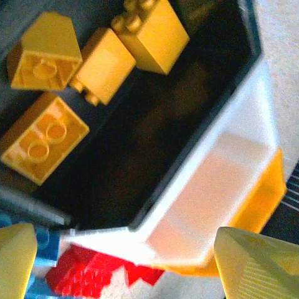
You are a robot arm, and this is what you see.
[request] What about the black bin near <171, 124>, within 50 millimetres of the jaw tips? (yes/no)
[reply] No
